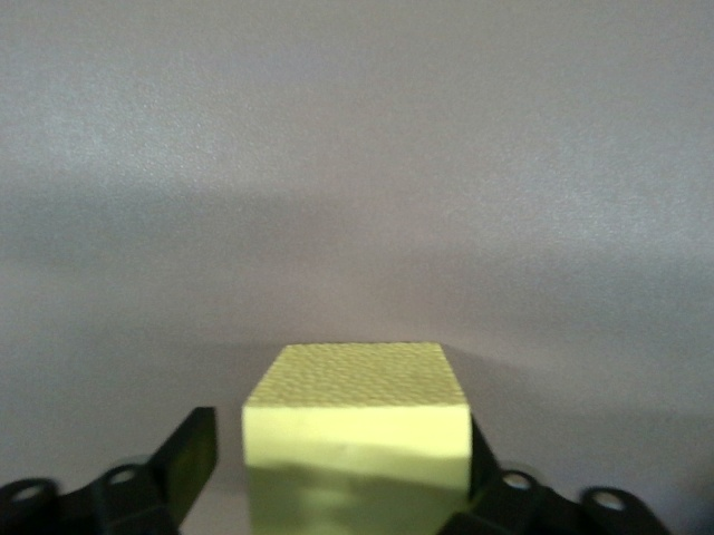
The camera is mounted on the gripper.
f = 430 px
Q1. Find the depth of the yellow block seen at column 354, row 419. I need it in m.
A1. 0.105 metres

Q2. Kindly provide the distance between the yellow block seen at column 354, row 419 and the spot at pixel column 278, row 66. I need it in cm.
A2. 12.5 centimetres

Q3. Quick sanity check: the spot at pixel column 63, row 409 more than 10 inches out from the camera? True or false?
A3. false

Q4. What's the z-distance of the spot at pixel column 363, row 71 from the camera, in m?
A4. 0.154 metres

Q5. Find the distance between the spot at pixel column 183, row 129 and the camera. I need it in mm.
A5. 160 millimetres

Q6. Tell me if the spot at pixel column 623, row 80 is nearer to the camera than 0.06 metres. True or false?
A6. false

